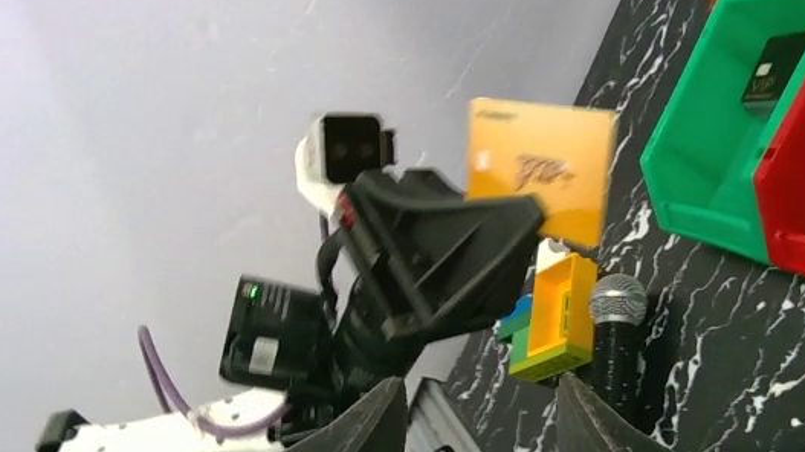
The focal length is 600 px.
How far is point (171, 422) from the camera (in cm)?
43.8
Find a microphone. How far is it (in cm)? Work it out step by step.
Location: (619, 300)
Opposite edges: (594, 347), (639, 347)
Apparent size = 639 - 594 = 45 px
Real size ≈ 3.7 cm
Depth = focal length × real size / apparent size = 600 × 3.7 / 45 = 49.3 cm
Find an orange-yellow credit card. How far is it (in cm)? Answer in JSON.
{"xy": [552, 153], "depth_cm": 24.8}
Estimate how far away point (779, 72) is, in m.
0.444
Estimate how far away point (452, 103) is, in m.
0.766
